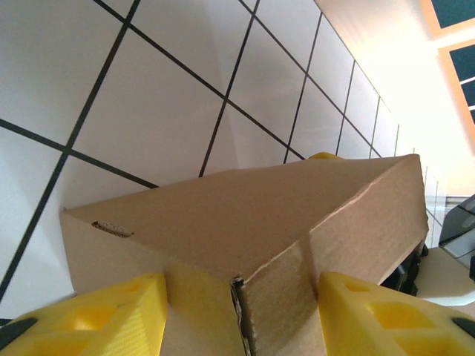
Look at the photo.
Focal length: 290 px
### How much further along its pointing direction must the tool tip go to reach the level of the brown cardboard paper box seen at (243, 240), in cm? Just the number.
0.6

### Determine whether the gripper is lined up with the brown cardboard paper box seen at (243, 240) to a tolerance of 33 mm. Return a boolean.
true

